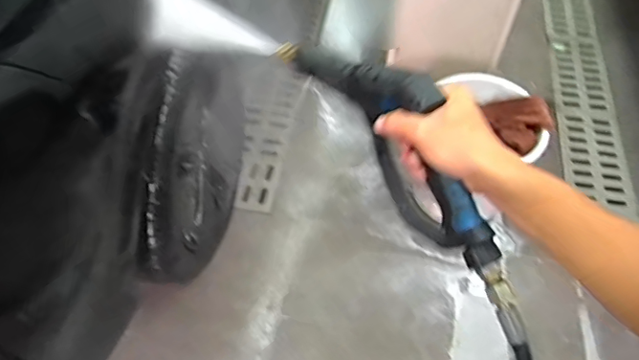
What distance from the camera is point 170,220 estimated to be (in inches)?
56.61

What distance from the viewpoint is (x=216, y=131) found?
5.954ft

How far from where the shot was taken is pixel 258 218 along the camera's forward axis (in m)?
2.036

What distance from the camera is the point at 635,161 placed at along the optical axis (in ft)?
7.468

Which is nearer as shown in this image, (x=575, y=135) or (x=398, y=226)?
(x=398, y=226)

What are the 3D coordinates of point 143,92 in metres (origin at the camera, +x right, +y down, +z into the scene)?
(-0.383, -0.191, 1.164)

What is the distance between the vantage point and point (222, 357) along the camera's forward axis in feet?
5.483

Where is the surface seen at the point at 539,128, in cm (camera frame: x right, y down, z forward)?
(73.6, -17.1, 178.1)

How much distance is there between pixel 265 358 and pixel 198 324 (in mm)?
245

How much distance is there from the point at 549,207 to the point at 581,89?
2.498 metres

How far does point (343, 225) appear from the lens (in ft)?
6.747

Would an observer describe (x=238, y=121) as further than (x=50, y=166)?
Yes

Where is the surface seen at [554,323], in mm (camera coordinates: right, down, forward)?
(775, 472, 1762)

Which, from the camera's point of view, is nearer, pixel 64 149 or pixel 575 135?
pixel 64 149

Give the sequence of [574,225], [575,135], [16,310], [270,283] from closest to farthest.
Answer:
[574,225] < [16,310] < [270,283] < [575,135]

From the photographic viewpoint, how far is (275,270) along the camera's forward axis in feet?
6.184

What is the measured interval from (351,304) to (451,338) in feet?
1.177

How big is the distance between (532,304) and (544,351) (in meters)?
0.169

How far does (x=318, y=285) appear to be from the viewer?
187.2cm

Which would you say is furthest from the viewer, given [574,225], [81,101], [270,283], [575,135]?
[575,135]

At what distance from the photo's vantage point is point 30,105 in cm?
132.8

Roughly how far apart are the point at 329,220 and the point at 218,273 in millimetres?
481

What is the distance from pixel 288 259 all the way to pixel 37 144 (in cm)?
91.9
